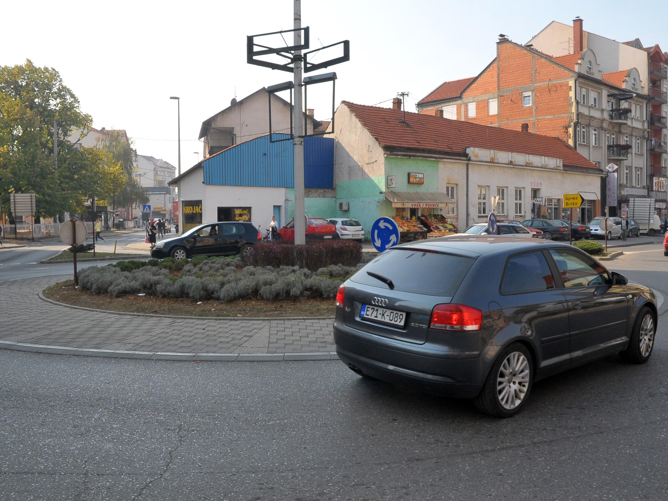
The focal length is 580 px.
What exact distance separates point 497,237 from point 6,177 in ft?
144

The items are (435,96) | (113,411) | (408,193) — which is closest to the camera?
(113,411)

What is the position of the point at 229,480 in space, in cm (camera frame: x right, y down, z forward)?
(-65, 143, 363)

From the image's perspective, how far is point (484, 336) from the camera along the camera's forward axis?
15.0 ft

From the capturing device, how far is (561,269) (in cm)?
547

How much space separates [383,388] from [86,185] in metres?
46.9

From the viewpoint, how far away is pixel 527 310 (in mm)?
4897

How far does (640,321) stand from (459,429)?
9.83 ft

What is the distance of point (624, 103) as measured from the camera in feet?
189

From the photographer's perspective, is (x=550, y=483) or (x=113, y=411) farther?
(x=113, y=411)

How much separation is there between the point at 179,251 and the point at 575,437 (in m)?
17.6

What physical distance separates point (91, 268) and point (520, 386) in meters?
10.7

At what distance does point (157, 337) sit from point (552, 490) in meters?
5.76

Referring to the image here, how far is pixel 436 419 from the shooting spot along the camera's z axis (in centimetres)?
478

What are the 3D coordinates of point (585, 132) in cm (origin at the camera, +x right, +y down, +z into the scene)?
(2282, -1068, 5312)

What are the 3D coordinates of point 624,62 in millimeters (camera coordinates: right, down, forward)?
(30982, -20009, 62304)

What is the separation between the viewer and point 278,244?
14.1m

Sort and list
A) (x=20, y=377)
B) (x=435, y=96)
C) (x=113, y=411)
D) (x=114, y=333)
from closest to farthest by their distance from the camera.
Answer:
(x=113, y=411) → (x=20, y=377) → (x=114, y=333) → (x=435, y=96)

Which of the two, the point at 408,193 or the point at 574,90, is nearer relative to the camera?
the point at 408,193

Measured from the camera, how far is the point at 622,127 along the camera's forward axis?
57638mm

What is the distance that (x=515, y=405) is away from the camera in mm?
4850

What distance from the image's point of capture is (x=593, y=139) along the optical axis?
178 ft

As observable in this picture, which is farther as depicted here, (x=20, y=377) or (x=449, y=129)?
(x=449, y=129)
